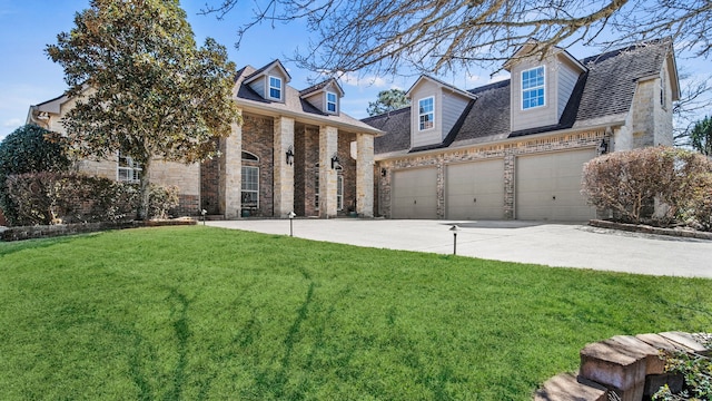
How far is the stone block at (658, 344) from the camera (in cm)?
248.0
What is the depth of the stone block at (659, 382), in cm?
242.6
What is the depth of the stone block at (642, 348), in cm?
235.4
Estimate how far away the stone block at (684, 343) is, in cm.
252.6
